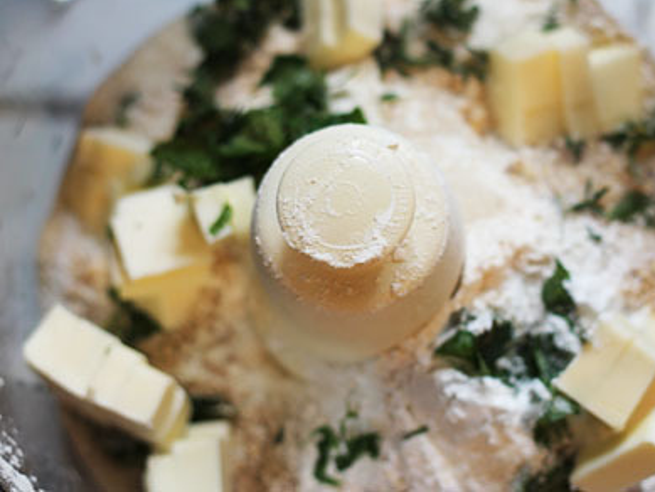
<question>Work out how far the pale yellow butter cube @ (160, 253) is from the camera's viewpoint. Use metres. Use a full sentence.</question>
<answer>Relative to the camera, the pale yellow butter cube @ (160, 253) sits at a depth of 0.26m.</answer>
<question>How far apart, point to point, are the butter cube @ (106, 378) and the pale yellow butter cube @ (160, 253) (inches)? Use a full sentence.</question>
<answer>Going straight from the butter cube @ (106, 378) to the pale yellow butter cube @ (160, 253) covers 1in.</answer>
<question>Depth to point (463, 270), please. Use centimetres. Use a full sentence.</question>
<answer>The distance between the lens and point (463, 270) is 25cm.</answer>
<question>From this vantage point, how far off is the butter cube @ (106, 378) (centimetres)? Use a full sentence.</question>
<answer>The camera sees the butter cube @ (106, 378) at a depth of 25cm.</answer>
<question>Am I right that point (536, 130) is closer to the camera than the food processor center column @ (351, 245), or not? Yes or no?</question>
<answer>No.</answer>
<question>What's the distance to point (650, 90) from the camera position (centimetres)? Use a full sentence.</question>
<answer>The camera sees point (650, 90) at a depth of 28cm.</answer>
